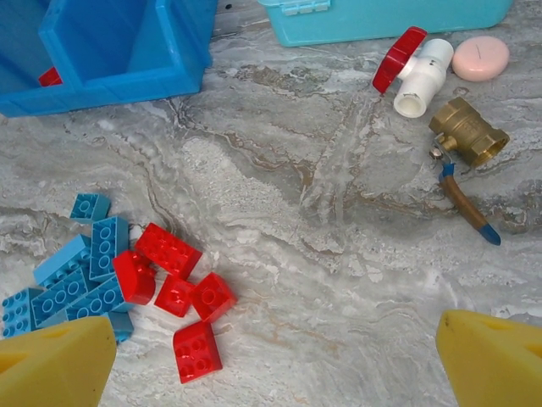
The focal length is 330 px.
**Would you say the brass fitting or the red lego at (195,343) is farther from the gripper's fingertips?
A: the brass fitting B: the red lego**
A: the brass fitting

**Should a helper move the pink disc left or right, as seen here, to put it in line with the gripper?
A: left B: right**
A: left

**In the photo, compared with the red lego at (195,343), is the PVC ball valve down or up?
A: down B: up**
B: up

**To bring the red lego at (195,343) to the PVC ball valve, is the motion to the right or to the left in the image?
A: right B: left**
A: right

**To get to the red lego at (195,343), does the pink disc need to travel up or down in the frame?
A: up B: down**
B: down

